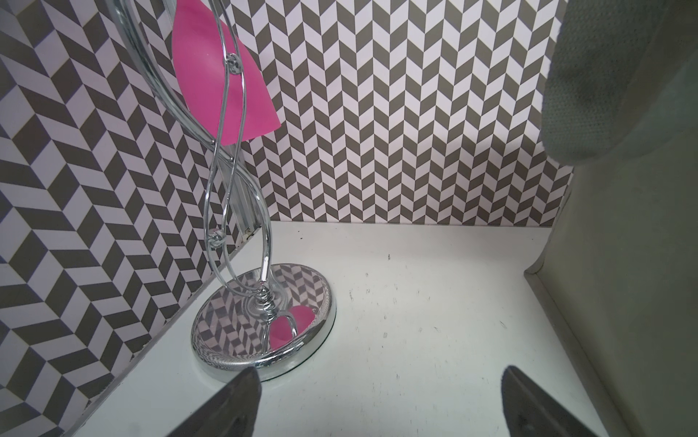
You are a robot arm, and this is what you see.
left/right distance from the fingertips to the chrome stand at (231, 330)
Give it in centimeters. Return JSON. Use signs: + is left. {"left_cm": 14.6}
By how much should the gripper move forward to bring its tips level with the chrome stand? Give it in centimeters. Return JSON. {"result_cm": 13.5}
